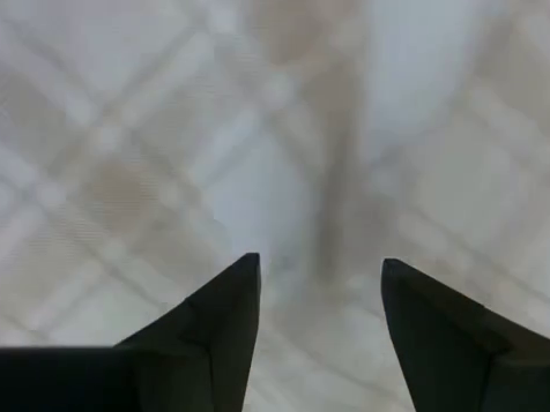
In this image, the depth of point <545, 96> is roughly 0.128 m.
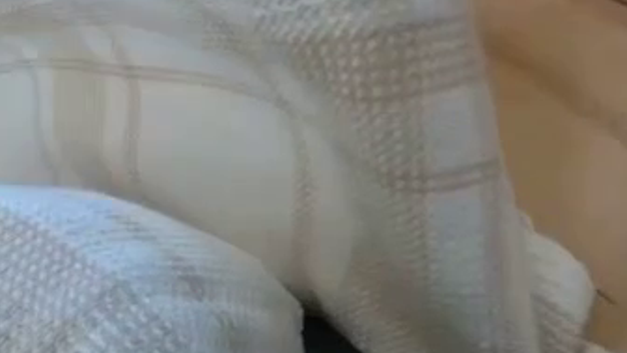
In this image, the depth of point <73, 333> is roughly 0.074 m.
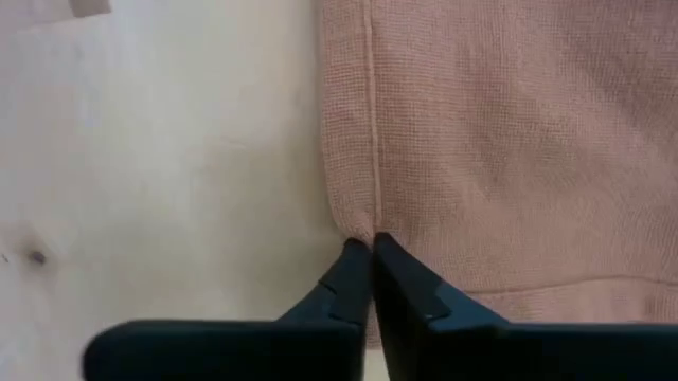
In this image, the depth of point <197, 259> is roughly 0.091 m.
